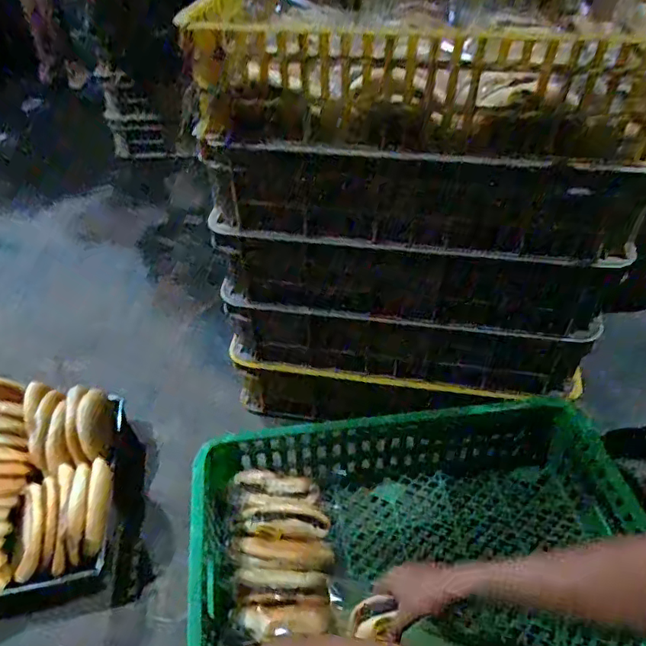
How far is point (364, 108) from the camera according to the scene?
2.314ft

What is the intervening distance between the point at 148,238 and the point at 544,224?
1.071 meters

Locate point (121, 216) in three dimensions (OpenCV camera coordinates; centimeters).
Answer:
(-58.5, -30.2, 165.2)

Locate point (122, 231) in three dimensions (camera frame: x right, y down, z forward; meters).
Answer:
(-0.591, -0.264, 1.672)

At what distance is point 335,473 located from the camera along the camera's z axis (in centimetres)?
91.1

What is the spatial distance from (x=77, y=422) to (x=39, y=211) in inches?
38.75

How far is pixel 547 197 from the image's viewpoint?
70.6cm

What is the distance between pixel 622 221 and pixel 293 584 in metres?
0.649

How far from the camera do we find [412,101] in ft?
2.335

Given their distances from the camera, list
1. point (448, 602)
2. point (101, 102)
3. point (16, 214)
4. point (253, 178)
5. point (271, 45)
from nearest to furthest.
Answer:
1. point (448, 602)
2. point (271, 45)
3. point (253, 178)
4. point (16, 214)
5. point (101, 102)

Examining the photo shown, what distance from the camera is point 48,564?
0.774m

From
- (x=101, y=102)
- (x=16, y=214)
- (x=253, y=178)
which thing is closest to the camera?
(x=253, y=178)

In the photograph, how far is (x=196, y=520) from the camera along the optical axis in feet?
2.483

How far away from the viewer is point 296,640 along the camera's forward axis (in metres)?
0.477

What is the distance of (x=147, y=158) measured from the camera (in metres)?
1.976

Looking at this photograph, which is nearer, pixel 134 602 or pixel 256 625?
pixel 256 625

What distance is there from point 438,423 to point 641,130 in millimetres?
488

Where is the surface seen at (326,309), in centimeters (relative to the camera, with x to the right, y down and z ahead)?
(0.5, -1.9, 90.1)

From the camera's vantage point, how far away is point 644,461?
0.945 metres

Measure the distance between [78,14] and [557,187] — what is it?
1.698 m

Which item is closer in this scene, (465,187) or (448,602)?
(448,602)

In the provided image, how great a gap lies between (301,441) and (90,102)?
5.447 feet

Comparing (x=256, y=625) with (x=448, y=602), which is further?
(x=256, y=625)
